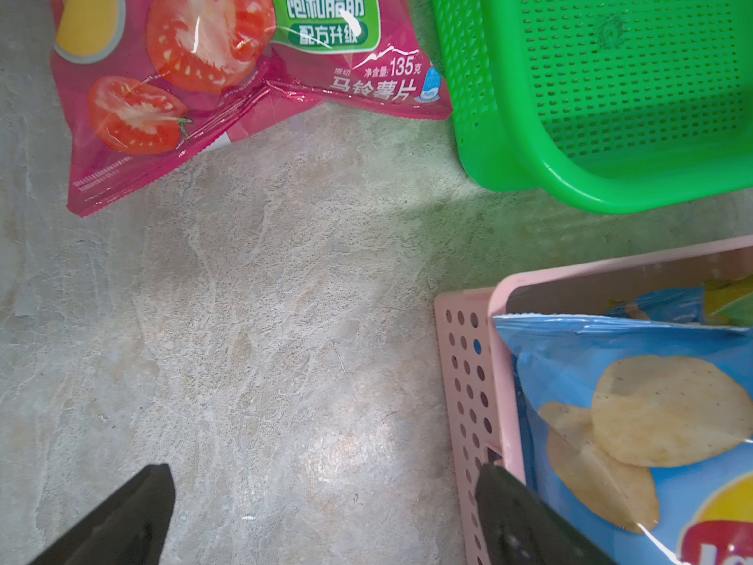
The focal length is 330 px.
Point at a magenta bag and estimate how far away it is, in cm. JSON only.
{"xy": [186, 63], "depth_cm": 13.8}
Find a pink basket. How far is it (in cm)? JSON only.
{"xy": [492, 417], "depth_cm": 17.8}
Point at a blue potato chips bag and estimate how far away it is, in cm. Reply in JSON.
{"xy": [676, 409], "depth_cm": 13.3}
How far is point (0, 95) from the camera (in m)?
0.20
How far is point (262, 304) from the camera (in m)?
0.22
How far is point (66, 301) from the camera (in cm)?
20.2
